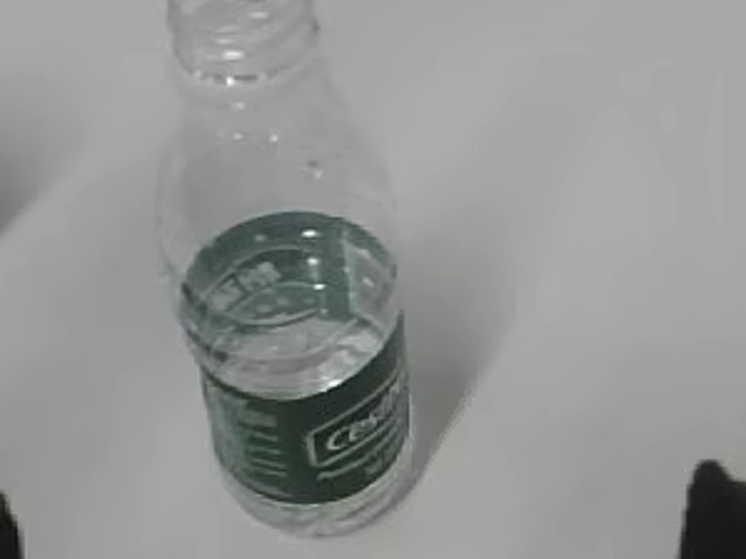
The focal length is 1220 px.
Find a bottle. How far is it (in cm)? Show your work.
Position in the image: (275, 210)
Opposite edges: (164, 250), (392, 230)
Size in pixels = √((392 − 164)² + (250 − 230)²) = 229 px
Physical size ≈ 5.3 cm
Distance from the camera = focal length × physical size / size in pixels = 1220 × 5.3 / 229 = 28.2 cm
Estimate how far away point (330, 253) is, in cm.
27.6
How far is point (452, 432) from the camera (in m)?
0.376
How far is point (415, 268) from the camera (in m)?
0.419
